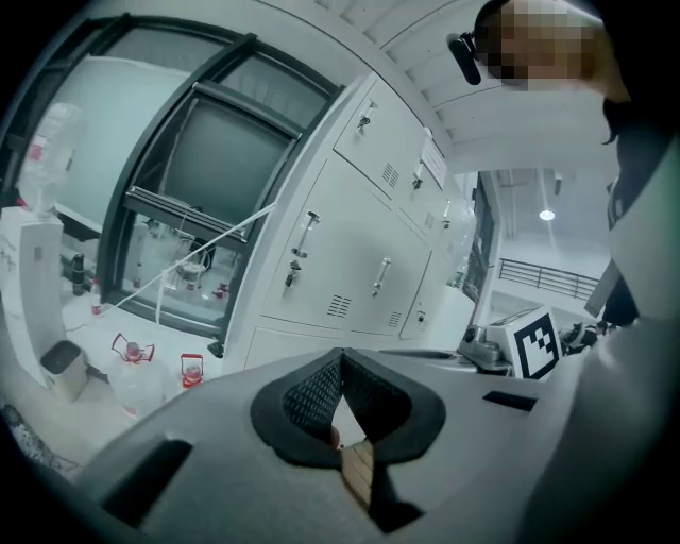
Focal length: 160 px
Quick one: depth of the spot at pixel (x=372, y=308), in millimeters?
541
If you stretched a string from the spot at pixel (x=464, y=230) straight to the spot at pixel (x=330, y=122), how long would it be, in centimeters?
101.1
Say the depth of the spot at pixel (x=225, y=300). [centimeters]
134.1
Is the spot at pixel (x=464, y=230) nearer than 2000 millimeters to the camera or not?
yes
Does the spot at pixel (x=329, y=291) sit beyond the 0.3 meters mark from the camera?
yes
